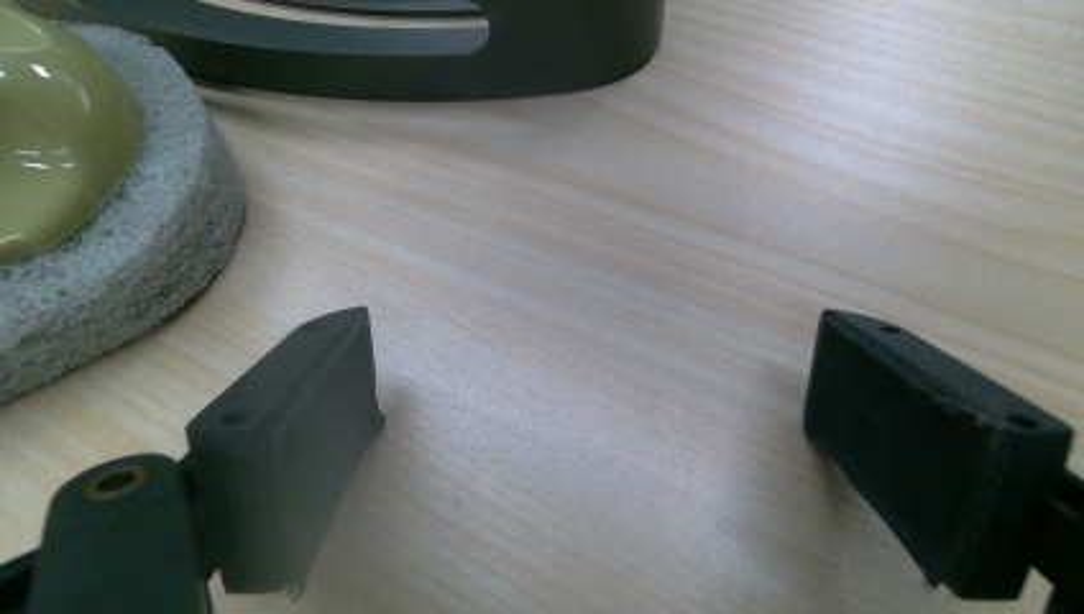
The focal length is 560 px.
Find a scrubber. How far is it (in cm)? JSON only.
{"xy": [88, 292], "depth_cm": 9.6}
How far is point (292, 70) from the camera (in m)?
0.136
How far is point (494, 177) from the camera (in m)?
0.130
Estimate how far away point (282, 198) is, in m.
0.128
